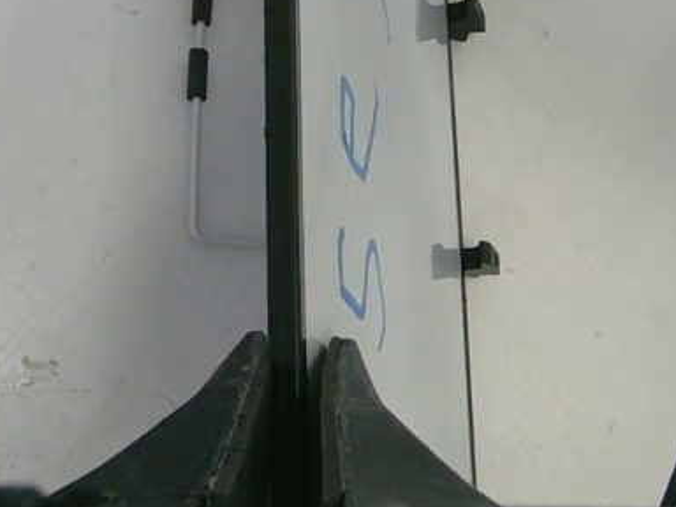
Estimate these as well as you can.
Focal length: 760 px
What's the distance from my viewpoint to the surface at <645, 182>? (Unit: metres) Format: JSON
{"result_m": 0.525}

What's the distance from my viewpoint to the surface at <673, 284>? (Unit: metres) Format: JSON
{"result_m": 0.517}

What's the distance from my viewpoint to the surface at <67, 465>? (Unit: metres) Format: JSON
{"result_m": 0.334}

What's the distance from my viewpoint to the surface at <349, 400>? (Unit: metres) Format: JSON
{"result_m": 0.105}

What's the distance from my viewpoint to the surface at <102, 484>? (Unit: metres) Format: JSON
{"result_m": 0.077}

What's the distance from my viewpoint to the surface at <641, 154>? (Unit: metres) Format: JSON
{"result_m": 0.528}

